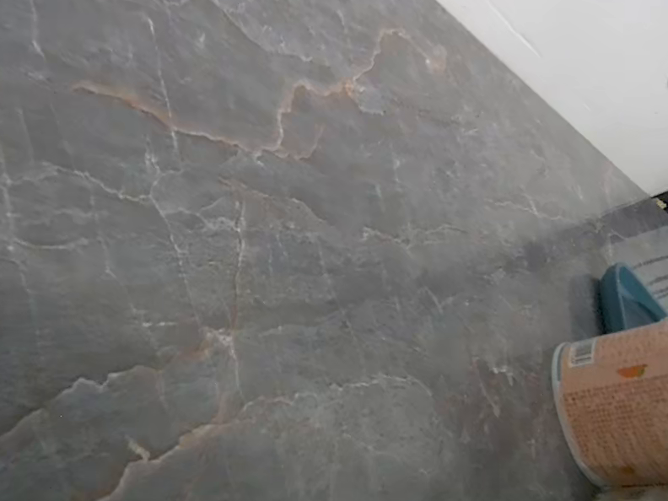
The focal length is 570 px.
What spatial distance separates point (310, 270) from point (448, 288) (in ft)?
0.309

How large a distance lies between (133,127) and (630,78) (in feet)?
1.701

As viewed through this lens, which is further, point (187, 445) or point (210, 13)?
point (210, 13)

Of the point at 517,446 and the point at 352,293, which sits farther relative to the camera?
the point at 517,446

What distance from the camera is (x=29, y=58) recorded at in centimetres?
13.7

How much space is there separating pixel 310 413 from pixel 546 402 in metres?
0.179

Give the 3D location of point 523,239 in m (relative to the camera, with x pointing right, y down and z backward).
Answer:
(0.108, -0.005, -0.360)

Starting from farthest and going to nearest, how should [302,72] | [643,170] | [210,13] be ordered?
[643,170] → [302,72] → [210,13]

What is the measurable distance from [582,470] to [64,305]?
284mm

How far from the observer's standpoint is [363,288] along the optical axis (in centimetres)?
21.9

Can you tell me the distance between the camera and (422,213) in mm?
274

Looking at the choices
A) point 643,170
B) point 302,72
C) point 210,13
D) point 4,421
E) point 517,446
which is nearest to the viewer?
point 4,421

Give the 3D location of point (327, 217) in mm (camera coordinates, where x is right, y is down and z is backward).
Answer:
(-4, -11, -215)

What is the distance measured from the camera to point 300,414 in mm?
173

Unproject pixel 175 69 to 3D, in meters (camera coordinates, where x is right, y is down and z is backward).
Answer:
(-0.052, -0.054, -0.177)

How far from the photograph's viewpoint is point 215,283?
162 millimetres

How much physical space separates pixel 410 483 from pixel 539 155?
291mm

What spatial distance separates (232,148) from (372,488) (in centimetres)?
11.4

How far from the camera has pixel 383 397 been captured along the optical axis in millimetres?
208

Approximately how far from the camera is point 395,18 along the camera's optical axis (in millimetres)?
321

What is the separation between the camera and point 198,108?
0.590 feet

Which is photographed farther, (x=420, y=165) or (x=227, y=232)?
(x=420, y=165)

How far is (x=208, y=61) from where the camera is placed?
19.1 cm
